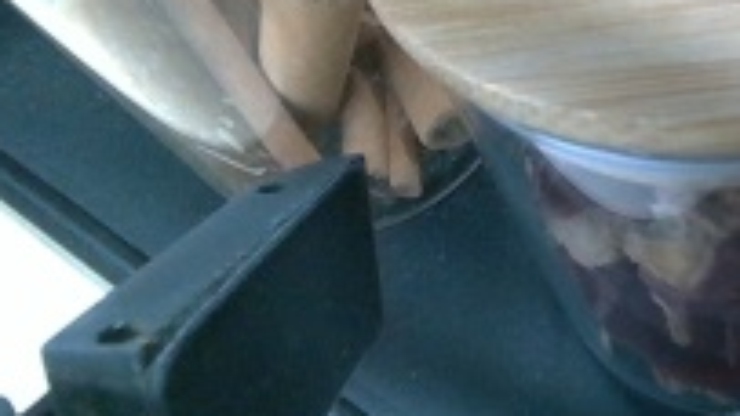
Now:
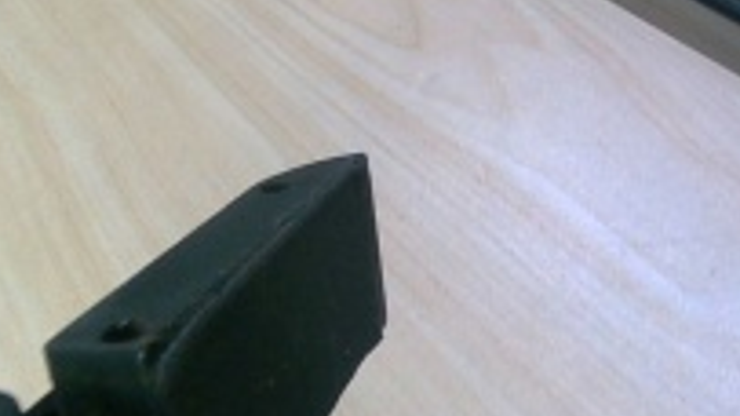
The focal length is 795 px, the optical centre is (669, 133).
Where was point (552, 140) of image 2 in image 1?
out of view
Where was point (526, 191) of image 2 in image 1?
out of view
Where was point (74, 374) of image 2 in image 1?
on the gripper
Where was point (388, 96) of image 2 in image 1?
out of view
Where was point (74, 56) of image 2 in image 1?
out of view
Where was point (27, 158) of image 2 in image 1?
out of view
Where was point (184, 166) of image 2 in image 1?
out of view
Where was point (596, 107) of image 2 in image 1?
out of view
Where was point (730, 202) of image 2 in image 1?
out of view
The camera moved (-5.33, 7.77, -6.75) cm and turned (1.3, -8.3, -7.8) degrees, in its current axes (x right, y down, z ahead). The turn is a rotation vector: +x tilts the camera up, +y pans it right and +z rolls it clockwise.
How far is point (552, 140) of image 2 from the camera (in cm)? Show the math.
Match in image 1: out of view, so can't triangulate
Depth by eye ≈ 20.3 cm
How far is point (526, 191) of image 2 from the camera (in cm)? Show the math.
Match in image 1: out of view, so can't triangulate
Depth by eye ≈ 19.5 cm
